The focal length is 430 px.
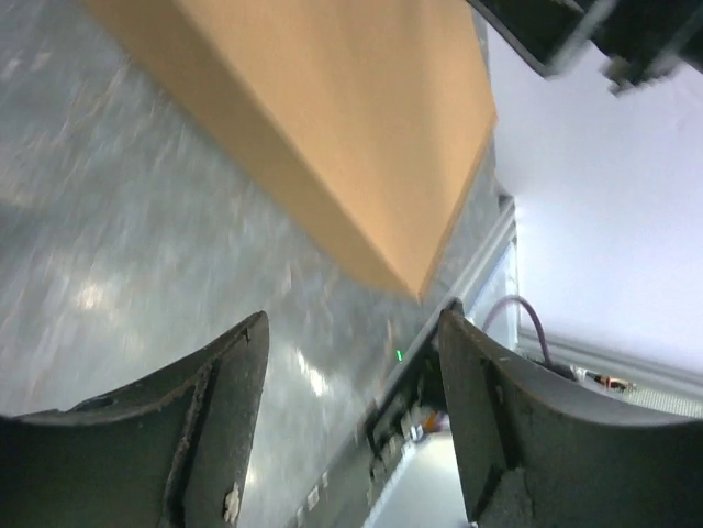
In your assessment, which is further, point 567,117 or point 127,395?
point 567,117

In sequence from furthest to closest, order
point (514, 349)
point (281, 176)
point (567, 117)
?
point (514, 349)
point (567, 117)
point (281, 176)

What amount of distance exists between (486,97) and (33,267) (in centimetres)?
31.6

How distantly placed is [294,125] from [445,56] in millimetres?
144

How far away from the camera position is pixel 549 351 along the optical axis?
0.727 metres

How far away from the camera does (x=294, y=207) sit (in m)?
0.256

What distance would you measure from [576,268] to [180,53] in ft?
2.067

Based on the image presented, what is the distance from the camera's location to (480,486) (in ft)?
0.323

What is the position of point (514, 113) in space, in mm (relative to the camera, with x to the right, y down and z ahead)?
(195, -188, 534)

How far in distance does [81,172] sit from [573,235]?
60.5 cm

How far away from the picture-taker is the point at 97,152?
7.08 inches

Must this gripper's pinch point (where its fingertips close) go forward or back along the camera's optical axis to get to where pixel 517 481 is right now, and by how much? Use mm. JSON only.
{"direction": "back", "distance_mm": 73}

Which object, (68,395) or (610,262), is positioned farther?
(610,262)

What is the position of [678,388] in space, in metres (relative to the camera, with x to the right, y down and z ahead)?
(0.473, 0.183, 0.630)

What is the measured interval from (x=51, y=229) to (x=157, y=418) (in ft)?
0.476

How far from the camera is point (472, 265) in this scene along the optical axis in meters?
0.549

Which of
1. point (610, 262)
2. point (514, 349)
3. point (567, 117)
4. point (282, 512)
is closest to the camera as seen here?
point (282, 512)

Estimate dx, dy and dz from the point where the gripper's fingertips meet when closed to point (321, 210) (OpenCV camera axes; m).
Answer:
(-0.018, -0.050, 0.091)

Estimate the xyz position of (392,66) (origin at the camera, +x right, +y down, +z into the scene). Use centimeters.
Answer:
(1.9, -10.7, 23.2)

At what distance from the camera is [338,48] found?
0.645 feet

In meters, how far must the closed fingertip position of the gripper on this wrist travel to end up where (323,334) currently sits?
0.184

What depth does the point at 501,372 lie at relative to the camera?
0.090 metres

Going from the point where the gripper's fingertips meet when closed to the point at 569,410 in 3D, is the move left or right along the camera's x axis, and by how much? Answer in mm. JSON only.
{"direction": "right", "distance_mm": 34}

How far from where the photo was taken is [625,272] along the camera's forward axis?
0.602 m

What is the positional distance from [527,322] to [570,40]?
657mm

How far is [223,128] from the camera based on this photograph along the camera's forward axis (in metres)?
0.203

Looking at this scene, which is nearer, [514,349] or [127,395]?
[127,395]
